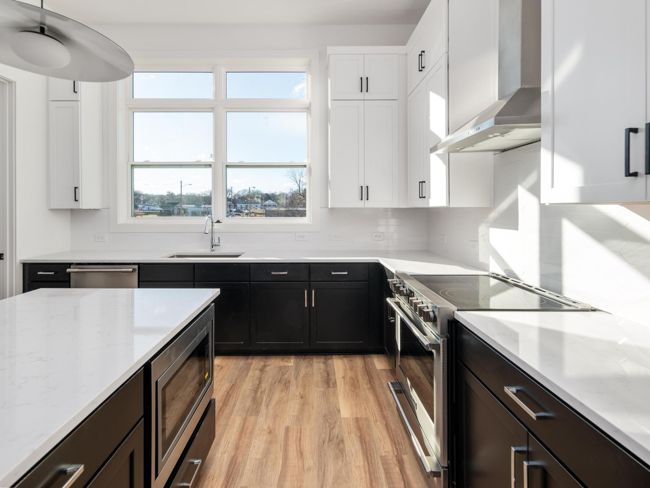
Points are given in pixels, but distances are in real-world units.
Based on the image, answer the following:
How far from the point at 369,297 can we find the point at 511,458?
2094 millimetres

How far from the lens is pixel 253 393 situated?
8.43 feet

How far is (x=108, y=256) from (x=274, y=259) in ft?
4.89

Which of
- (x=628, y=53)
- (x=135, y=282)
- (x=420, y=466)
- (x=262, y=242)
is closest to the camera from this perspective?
(x=628, y=53)

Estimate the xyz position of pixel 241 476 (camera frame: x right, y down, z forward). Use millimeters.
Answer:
(-398, 1106, 1760)

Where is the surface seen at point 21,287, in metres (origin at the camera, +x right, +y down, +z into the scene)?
(-2.61, 0.37, 3.17)

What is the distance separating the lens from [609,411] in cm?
75

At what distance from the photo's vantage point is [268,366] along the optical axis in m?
3.01

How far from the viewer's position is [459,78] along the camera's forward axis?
228cm

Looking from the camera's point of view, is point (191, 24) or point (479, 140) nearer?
point (479, 140)

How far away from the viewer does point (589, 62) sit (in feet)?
3.65

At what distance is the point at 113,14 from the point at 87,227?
81.5 inches

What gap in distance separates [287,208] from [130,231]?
162 centimetres

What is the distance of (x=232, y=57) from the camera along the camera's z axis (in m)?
3.70

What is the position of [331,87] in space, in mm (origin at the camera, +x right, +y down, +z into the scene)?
(60, -1421, 3367)

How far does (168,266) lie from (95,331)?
2065 millimetres

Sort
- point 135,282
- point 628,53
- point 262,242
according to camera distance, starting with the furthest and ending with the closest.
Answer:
1. point 262,242
2. point 135,282
3. point 628,53

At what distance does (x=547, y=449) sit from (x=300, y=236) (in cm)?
304

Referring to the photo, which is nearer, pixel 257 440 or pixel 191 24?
pixel 257 440

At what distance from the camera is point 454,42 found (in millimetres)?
2314

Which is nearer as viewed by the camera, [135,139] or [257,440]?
[257,440]

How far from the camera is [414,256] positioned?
3363 mm

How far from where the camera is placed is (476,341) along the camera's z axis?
1.37 m
